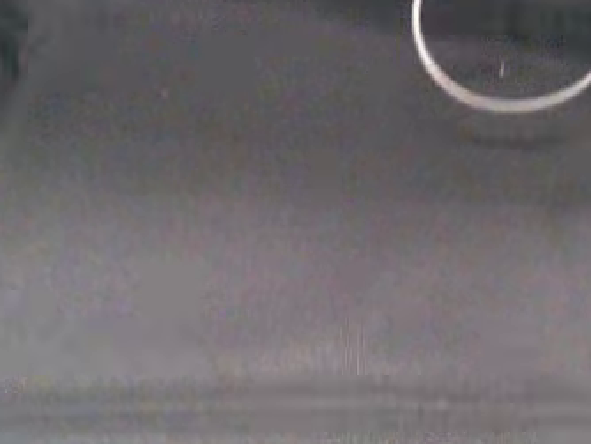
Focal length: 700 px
Estimate the depth separation of the spot at (6, 151) relative to the spot at (556, 280). Measure in metres.
0.063 metres
Which is closer: the spot at (544, 340), the spot at (475, 220)?
the spot at (544, 340)
Hey, which is nearer the camera, the spot at (453, 0) or the spot at (545, 342)?
the spot at (545, 342)
distance camera the spot at (18, 149)
Measure in metres.
0.314 metres
